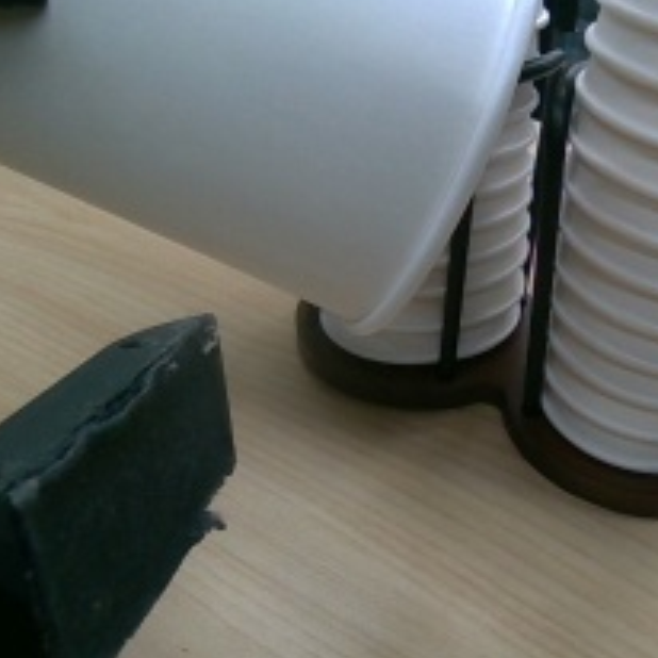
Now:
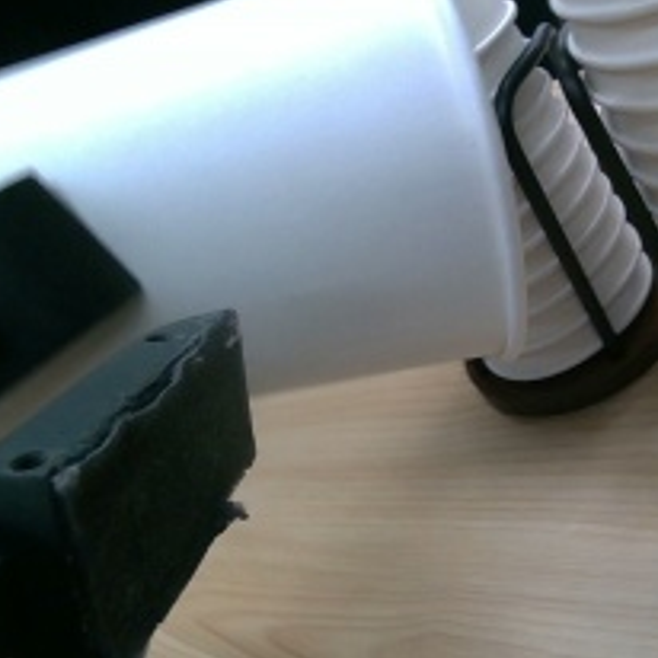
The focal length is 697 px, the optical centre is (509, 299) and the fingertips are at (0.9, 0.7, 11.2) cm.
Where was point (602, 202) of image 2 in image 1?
[514, 234]
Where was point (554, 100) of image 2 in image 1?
[529, 120]
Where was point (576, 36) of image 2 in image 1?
[589, 73]
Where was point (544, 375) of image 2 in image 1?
[367, 356]
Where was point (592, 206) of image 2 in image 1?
[505, 231]
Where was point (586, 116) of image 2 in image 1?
[549, 150]
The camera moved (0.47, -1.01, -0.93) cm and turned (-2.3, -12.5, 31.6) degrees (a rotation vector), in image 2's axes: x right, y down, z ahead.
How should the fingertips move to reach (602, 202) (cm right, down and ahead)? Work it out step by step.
Same point in image 1: (514, 234)
Lens distortion: small
Corrected for the turn = (514, 234) rotated by (2.3, 12.5, -31.6) degrees = (617, 171)
Parallax in y = 171 - 202 = -31 px
Pixels from centre = 171 - 299 = -128 px
Depth = (focal length * move down - pixels from centre * move ahead) / parallax = (697 * (-1.01) - (-128) * (-0.93)) / (-31) = (-703.97 - 119.04) / (-31) = -823.01 / (-31) = 26.5 cm
Right of the camera = (x - centre x) * depth / focal length = (602 - 509) * 26.5 / 697 = 3.5 cm
Down from the camera = (y - centre y) * depth / focal length = (202 - 299) * 26.5 / 697 = -3.7 cm
From the fingertips = (right, down, depth) - fingertips = (3.5, -3.7, 26.5) - (0.9, 0.7, 11.2) = (2.6, -4.4, 15.3) cm
Between the fingers? no
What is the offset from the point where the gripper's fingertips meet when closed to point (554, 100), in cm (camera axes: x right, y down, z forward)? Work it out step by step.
Same point in image 1: (529, 120)
Lens distortion: small
Corrected for the turn = (529, 120) rotated by (2.3, 12.5, -31.6) degrees = (569, 63)
Parallax in y = 63 - 100 = -37 px
Pixels from centre = 63 - 299 = -236 px
Depth = (focal length * move down - pixels from centre * move ahead) / parallax = (697 * (-1.01) - (-236) * (-0.93)) / (-37) = (-703.97 - 219.48) / (-37) = -923.45 / (-37) = 25.0 cm
Right of the camera = (x - centre x) * depth / focal length = (554 - 509) * 25.0 / 697 = 1.6 cm
Down from the camera = (y - centre y) * depth / focal length = (100 - 299) * 25.0 / 697 = -7.1 cm
From the fingertips = (right, down, depth) - fingertips = (1.6, -7.1, 25.0) - (0.9, 0.7, 11.2) = (0.7, -7.8, 13.8) cm
Between the fingers? no
